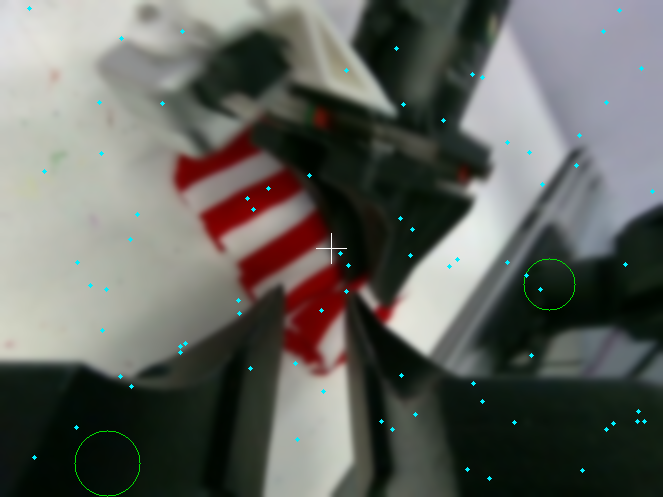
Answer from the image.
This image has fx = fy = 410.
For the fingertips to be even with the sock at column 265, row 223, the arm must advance 3 inches.
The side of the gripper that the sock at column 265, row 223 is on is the left.
